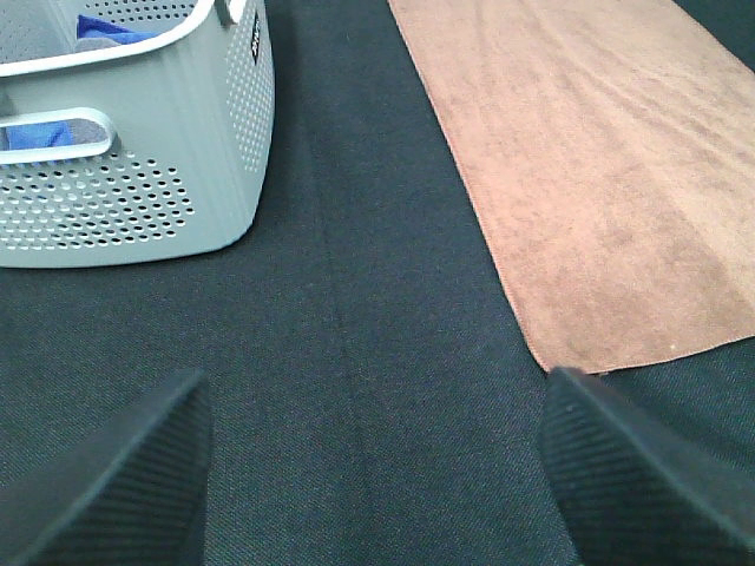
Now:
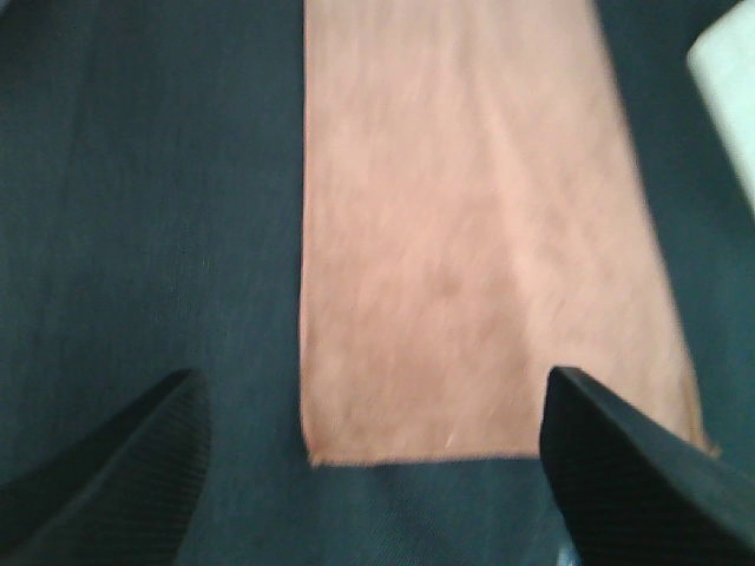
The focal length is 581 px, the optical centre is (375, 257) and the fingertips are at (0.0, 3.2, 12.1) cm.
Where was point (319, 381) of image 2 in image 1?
[537, 330]
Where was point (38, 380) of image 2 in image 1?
[352, 368]
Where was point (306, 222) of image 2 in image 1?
[485, 234]
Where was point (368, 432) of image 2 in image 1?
[593, 354]
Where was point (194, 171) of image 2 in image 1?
[400, 229]
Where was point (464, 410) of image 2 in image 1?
[676, 320]
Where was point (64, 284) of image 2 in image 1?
[348, 313]
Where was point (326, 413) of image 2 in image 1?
[550, 348]
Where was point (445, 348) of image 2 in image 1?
[638, 282]
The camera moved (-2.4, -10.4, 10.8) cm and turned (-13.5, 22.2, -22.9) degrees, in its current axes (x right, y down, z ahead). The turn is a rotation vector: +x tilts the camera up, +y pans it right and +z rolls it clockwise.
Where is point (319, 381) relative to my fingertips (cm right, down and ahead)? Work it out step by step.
Match in image 1: (537, 330)
Lens distortion: small
Without the rotation = (537, 330) rotated by (13.5, -22.2, 22.9) degrees = (299, 205)
Shift in y = 205 - 381 = -176 px
Pixels from centre = 205 - 257 = -52 px
Depth = (focal length · move down - pixels from centre · move ahead) / shift = (581 · (-10.4) - (-52) · 10.8) / (-176) = (-6042.4 - (-561.6)) / (-176) = -5480.8 / (-176) = 31.1 cm
Right of the camera = (x - centre x) · depth / focal length = (319 - 375) · 31.1 / 581 = -3.0 cm
Down from the camera = (y - centre y) · depth / focal length = (381 - 257) · 31.1 / 581 = 6.6 cm
From the fingertips = (right, down, depth) - fingertips = (-3.0, 6.6, 31.1) - (0.0, 3.2, 12.1) = (-3.0, 3.4, 19.0) cm
Between the fingers? no
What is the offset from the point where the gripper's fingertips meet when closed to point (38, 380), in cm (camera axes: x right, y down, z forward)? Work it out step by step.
Match in image 1: (352, 368)
Lens distortion: small
Without the rotation = (352, 368) rotated by (13.5, -22.2, 22.9) degrees = (99, 169)
Shift in y = 169 - 380 = -211 px
Pixels from centre = 169 - 257 = -88 px
Depth = (focal length · move down - pixels from centre · move ahead) / shift = (581 · (-10.4) - (-88) · 10.8) / (-211) = (-6042.4 - (-950.4)) / (-211) = -5092 / (-211) = 24.1 cm
Right of the camera ≈ -13.8 cm
Down from the camera ≈ 5.1 cm
From the fingertips = (right, down, depth) - fingertips = (-13.8, 5.1, 24.1) - (0.0, 3.2, 12.1) = (-13.8, 1.9, 12.0) cm
Between the fingers? no
